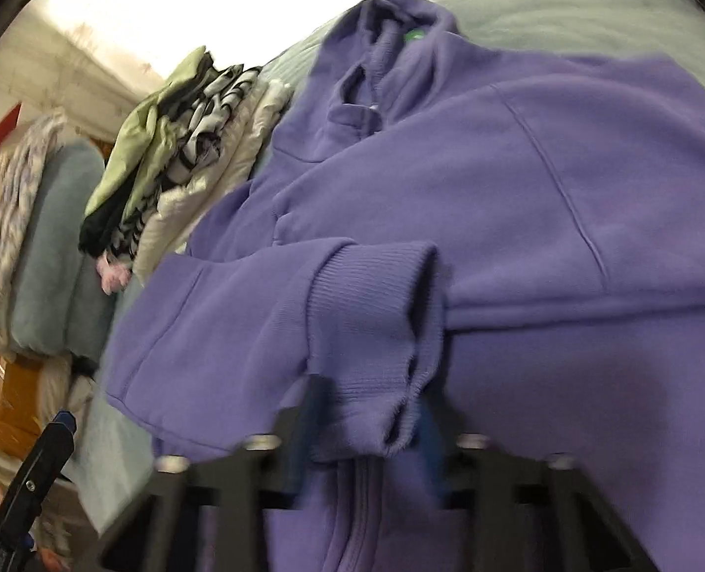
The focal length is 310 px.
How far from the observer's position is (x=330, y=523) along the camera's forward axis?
91 mm

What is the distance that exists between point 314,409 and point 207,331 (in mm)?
108

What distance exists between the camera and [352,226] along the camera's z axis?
15.2 centimetres

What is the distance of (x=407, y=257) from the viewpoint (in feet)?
0.347

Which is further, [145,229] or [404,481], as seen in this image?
[145,229]

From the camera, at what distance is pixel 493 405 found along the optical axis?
87 mm

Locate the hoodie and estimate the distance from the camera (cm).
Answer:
[549,194], 10.3 cm

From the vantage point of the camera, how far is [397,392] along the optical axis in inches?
3.86

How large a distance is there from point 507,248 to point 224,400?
0.153m

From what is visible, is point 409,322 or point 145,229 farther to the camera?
point 145,229

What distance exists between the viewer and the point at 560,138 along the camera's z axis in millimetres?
109

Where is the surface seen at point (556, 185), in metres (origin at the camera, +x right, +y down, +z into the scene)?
(0.086, -0.044, 0.104)

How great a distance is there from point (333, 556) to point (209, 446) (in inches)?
3.78

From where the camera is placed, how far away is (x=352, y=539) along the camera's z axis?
0.085 meters

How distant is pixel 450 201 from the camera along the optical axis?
0.407 ft

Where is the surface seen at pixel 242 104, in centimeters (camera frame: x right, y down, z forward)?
(-15.3, -25.9, 35.9)

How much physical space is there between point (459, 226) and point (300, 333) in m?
0.077

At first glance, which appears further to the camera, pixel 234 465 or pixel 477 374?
pixel 477 374
